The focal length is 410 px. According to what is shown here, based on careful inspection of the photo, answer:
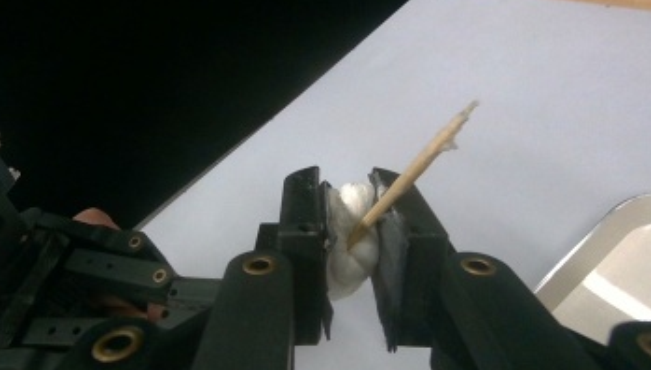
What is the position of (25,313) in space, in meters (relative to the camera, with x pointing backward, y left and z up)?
(-0.163, 0.126, -0.054)

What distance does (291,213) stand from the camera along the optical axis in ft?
0.275

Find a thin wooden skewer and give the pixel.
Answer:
(415,170)

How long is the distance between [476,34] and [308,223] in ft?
1.211

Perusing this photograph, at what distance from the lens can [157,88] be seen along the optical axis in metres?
0.576

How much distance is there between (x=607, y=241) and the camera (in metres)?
0.221

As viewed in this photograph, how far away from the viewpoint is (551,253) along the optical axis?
23.8 cm

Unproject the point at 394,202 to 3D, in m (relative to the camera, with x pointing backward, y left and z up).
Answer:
(-0.092, -0.015, -0.004)

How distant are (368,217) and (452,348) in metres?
0.035

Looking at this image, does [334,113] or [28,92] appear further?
[28,92]

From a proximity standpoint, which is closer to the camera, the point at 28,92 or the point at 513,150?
the point at 513,150

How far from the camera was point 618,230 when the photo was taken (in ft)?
0.728

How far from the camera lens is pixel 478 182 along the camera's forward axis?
288 millimetres

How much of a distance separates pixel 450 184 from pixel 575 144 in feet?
0.269

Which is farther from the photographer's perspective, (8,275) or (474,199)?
(474,199)

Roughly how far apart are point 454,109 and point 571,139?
9.1 centimetres

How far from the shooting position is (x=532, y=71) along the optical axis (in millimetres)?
327

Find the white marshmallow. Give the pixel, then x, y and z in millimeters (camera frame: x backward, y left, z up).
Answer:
[346, 238], at (-97, -5, -13)

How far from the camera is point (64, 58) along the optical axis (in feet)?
1.691
